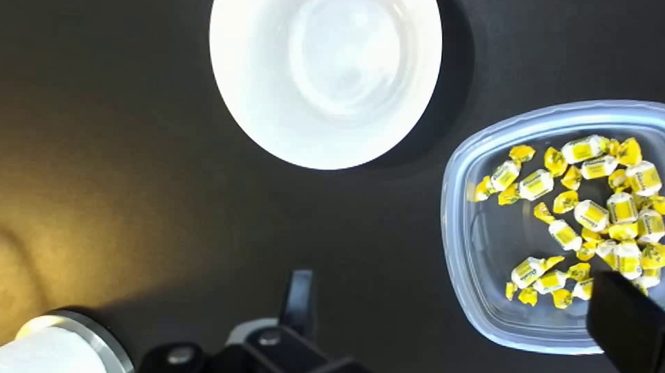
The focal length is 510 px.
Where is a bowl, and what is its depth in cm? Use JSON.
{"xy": [325, 130], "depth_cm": 39.9}
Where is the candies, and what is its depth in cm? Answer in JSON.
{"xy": [622, 207], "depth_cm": 36.9}
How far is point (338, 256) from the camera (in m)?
0.46
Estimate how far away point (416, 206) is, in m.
0.43
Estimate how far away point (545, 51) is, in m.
0.37
